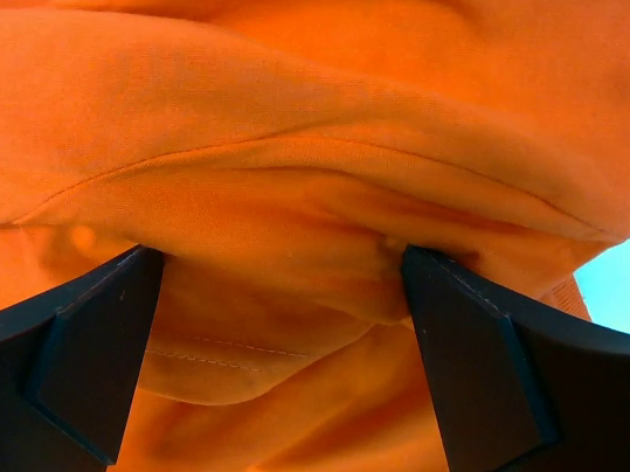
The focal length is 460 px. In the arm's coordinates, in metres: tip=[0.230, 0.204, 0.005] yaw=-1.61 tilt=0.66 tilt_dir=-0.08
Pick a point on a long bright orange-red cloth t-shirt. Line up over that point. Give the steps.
Long bright orange-red cloth t-shirt: pixel (277, 98)
Going straight down, the gripper lands at: (280, 254)
Gap right in the picture ≈ -0.001 m
Gap up in the picture ≈ 0.049 m
Picture right, in the arm's axes = (cos(yaw), sin(yaw)) = (cos(-1.61), sin(-1.61)) = (-0.039, -0.999)
Picture up, in the arm's axes = (-sin(yaw), cos(yaw)) = (0.999, -0.039)
Move = gap right × picture right + gap up × picture up = -0.001 × (-0.039, -0.999) + 0.049 × (0.999, -0.039) = (0.049, -0.001) m
Target = tip + move = (0.230, 0.204) + (0.049, -0.001) = (0.279, 0.203) m
Length of the move = √(0.049² + (-0.001)²) = 0.049 m
Lined up before moving (within 0.02 m)? 0.049 ≥ 0.02, so no
